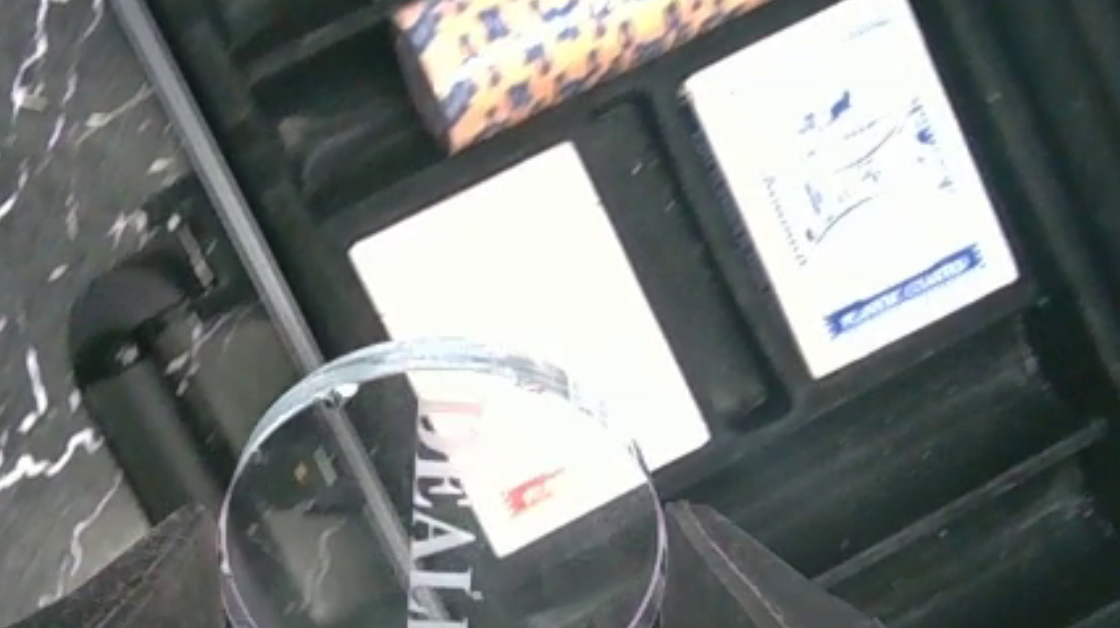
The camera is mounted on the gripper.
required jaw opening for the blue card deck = 66 mm
